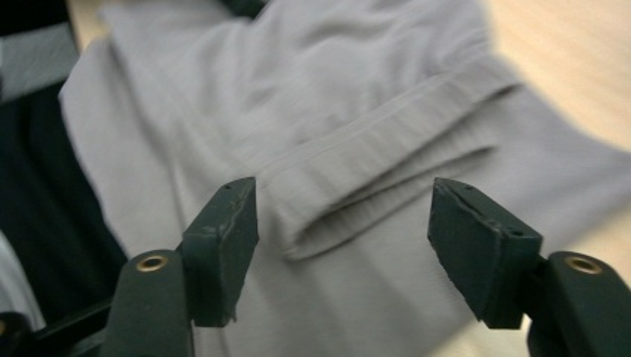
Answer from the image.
[INFO] camera distance difference the garment seen at column 348, row 171 vs the point at column 222, row 277 (centimeters): 5.9
[INFO] distance camera to the point at column 537, row 155 (centimeters): 15.3
[INFO] distance from camera to the point at column 530, row 180 (centimeters): 14.6
[INFO] lens-to-point at column 515, row 259 distance (centimeters): 6.7
[INFO] point-to-point distance the point at column 563, row 235–the garment seen at column 348, row 171 (centimeters): 9.8
[INFO] distance from camera to the point at column 290, row 252 (centimeters): 12.7
[INFO] the point at column 563, row 235 camera depth (centimeters): 13.8
[INFO] measured distance the point at column 537, row 155 to the point at column 290, row 252 (centimeters): 12.5
